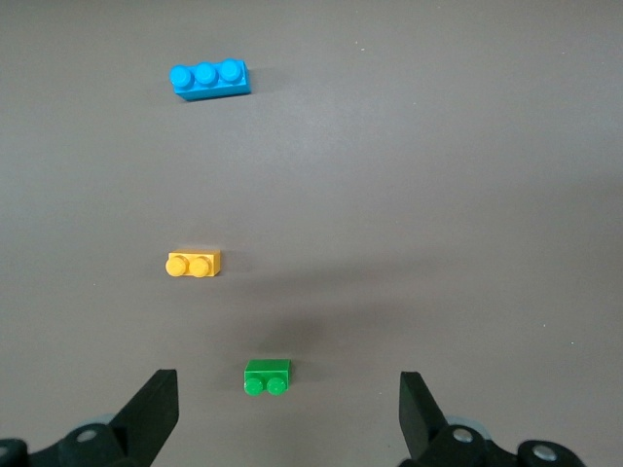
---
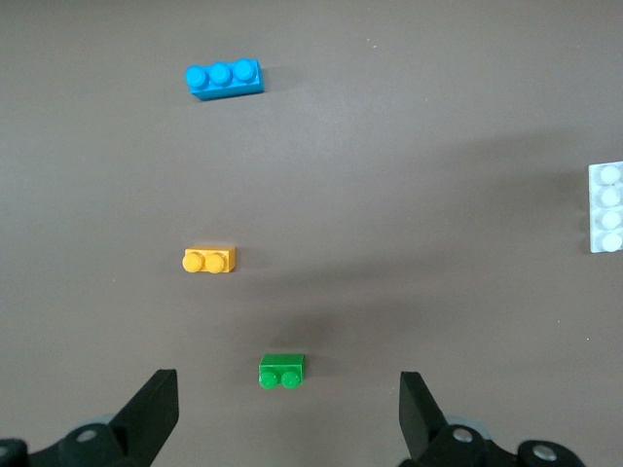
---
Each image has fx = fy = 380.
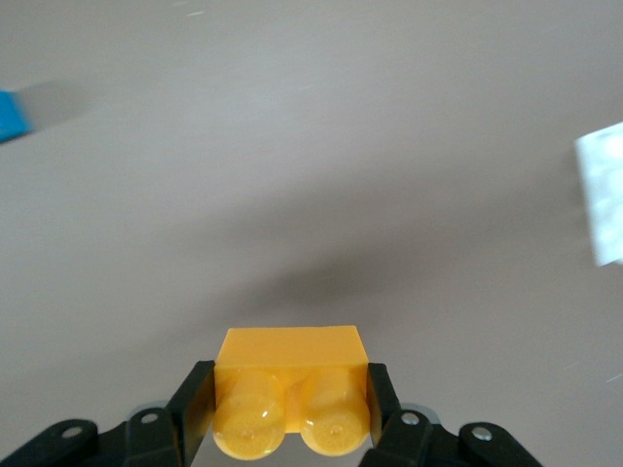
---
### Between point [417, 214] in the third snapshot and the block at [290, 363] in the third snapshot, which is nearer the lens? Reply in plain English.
Pretty sure it's the block at [290, 363] in the third snapshot.

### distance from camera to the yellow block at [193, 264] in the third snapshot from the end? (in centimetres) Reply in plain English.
I'd say 50.5 centimeters.

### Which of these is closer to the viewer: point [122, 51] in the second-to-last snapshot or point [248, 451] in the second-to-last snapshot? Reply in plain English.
Pretty sure it's point [122, 51] in the second-to-last snapshot.

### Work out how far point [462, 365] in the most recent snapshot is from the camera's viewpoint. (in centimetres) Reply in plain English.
I'd estimate 38.4 centimeters.

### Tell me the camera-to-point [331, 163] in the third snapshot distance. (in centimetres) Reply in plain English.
Around 32.8 centimeters.

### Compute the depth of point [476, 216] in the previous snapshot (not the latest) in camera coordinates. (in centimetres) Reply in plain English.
Approximately 54.4 centimeters.

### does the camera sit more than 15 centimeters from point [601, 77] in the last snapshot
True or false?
True

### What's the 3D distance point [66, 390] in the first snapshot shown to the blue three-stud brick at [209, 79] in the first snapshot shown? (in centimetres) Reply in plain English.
Approximately 51.9 centimeters.

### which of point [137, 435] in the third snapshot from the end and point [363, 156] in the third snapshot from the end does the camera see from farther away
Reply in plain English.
Point [363, 156] in the third snapshot from the end, by depth.

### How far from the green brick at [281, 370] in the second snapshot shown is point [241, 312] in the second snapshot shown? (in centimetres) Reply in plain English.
Roughly 10.5 centimeters.

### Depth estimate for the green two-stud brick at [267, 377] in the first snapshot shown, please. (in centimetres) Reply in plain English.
It's 53.3 centimeters away.

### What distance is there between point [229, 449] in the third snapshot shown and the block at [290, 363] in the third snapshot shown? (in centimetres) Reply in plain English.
roughly 3.8 centimeters

